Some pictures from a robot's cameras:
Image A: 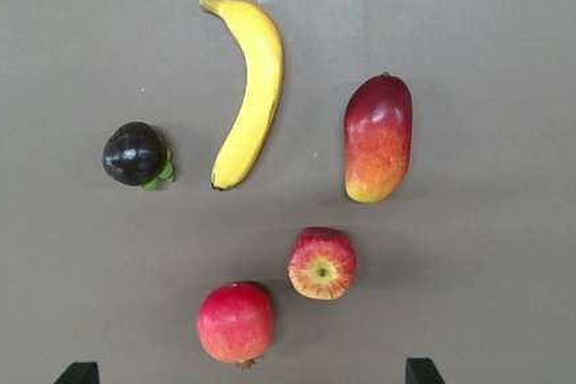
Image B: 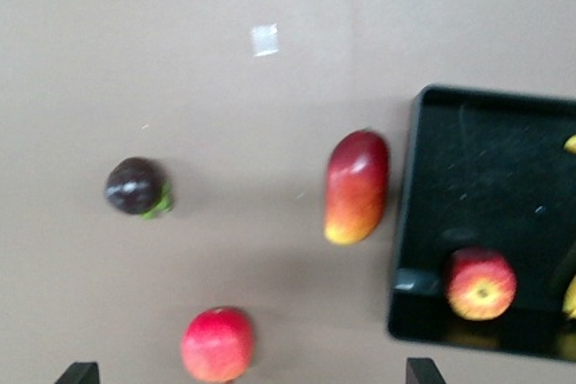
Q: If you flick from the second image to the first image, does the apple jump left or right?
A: left
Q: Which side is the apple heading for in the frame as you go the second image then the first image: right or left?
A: left
